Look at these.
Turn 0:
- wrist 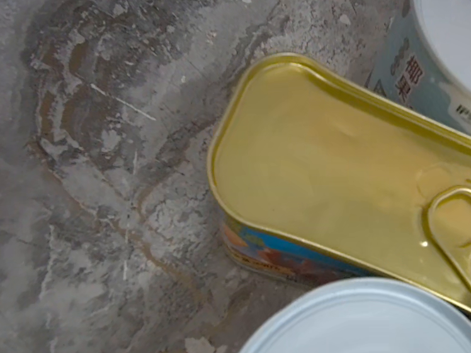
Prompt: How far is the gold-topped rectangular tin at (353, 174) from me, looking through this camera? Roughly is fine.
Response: 12 cm

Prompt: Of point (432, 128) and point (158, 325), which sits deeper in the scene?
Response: Point (158, 325)

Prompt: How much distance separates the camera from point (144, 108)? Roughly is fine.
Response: 18 cm

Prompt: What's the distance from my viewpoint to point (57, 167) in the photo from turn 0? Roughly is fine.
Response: 17 cm

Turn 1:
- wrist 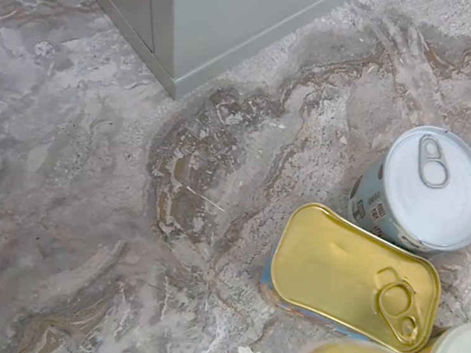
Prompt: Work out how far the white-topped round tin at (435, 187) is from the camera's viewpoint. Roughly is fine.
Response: 24 cm

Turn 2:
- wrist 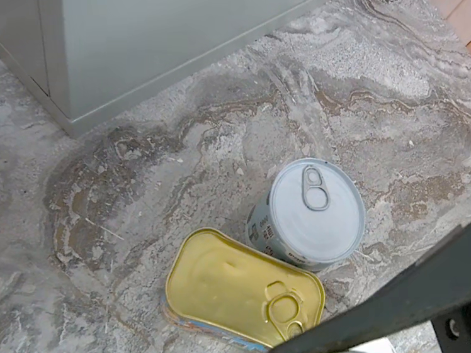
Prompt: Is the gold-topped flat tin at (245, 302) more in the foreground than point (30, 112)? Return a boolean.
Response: True

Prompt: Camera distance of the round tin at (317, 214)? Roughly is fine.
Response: 30 cm

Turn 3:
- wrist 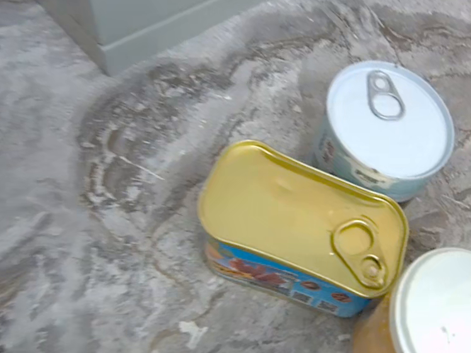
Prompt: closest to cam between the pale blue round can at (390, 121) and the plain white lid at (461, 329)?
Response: The plain white lid

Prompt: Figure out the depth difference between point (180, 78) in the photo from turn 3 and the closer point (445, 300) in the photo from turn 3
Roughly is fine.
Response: 14 cm

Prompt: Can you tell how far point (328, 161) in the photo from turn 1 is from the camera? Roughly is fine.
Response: 30 cm

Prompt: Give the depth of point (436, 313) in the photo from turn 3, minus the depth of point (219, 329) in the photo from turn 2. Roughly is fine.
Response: -11 cm

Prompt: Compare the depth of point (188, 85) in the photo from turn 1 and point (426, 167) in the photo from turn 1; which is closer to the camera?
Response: Point (426, 167) in the photo from turn 1

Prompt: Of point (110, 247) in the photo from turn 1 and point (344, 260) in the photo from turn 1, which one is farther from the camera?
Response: Point (110, 247) in the photo from turn 1

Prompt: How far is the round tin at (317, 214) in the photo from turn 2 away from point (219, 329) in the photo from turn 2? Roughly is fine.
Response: 10 cm

